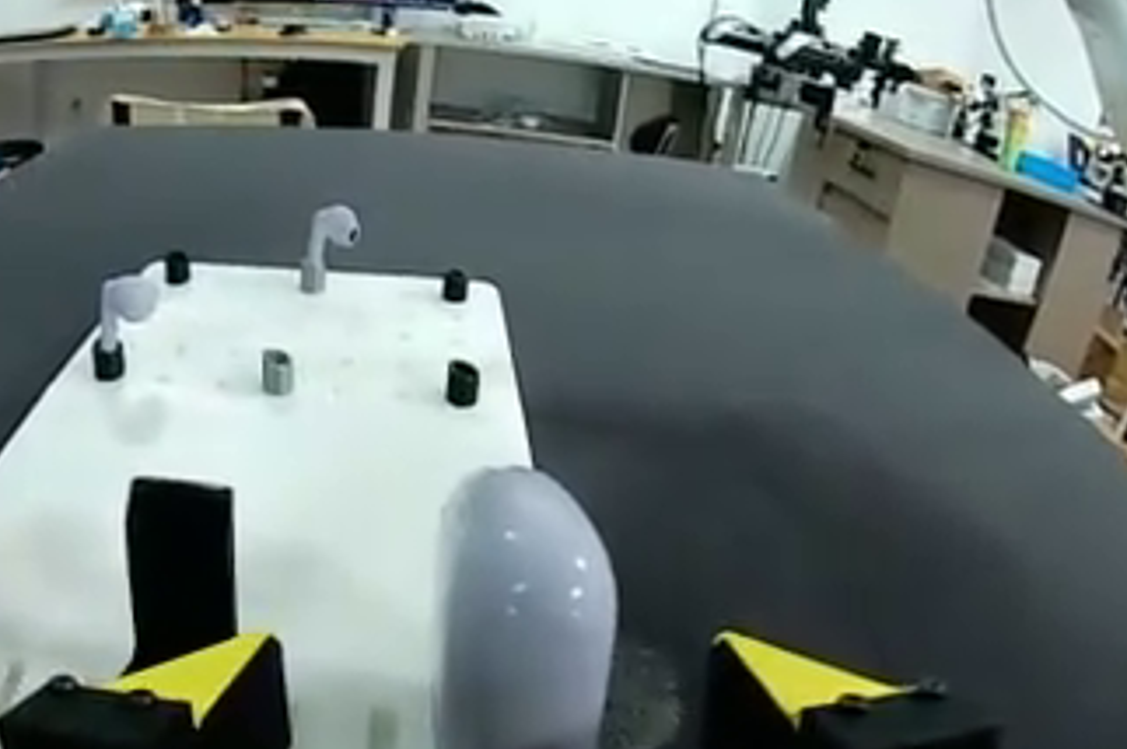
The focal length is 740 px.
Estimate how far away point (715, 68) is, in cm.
224.6
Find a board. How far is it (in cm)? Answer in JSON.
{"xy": [302, 432], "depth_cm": 21.5}
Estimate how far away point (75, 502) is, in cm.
17.1
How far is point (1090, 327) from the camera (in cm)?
175.5
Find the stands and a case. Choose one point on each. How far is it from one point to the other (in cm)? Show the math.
Stands: pixel (183, 568), depth ≈ 12.4 cm
Case: pixel (519, 628), depth ≈ 8.9 cm
Difference in the image plane ≈ 6.1 cm
Depth difference = 12.4 - 8.9 = 3.5 cm
Total distance = √(difference in the image plane² + depth difference²) = √(6.1² + 3.5²) = 7.0 cm
